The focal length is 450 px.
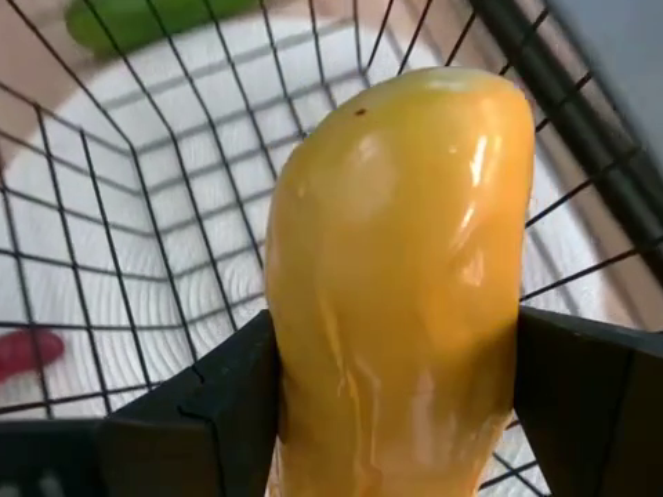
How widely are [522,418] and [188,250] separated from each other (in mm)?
220

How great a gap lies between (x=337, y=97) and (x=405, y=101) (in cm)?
22.3

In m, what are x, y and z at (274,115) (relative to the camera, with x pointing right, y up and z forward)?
(-0.037, 0.087, 0.293)

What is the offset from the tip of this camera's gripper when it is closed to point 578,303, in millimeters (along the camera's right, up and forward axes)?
(127, -12, 141)

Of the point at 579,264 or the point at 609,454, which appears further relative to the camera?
the point at 579,264

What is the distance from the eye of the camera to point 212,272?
26.5cm

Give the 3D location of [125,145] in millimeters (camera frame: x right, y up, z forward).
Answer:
(-135, 67, 294)

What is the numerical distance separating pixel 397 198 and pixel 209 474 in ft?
0.17

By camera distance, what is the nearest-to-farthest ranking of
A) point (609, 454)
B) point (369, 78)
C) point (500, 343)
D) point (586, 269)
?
point (609, 454) < point (500, 343) < point (586, 269) < point (369, 78)

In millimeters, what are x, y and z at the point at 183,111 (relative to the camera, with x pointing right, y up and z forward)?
(-98, 91, 296)

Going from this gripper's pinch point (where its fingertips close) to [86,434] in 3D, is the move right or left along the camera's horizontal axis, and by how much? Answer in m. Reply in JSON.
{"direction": "left", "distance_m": 0.035}

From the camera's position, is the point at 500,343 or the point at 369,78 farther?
the point at 369,78

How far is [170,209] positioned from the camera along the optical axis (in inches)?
10.93

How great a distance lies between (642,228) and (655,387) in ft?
0.79

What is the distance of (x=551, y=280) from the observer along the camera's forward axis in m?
0.25

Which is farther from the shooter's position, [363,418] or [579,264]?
[579,264]

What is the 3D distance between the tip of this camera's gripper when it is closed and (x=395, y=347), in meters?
0.03

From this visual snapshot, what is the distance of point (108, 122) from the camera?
300 mm

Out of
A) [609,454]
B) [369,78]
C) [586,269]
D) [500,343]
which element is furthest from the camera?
[369,78]

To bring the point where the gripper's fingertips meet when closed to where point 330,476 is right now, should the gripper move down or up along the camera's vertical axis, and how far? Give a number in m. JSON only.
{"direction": "down", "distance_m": 0.026}

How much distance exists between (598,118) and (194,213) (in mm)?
255

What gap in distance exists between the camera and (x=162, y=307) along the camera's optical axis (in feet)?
0.86

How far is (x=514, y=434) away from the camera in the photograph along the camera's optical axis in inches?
9.16

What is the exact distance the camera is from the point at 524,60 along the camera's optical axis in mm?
287

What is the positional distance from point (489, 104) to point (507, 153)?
10 millimetres

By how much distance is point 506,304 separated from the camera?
0.09m

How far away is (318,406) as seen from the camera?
8.7cm
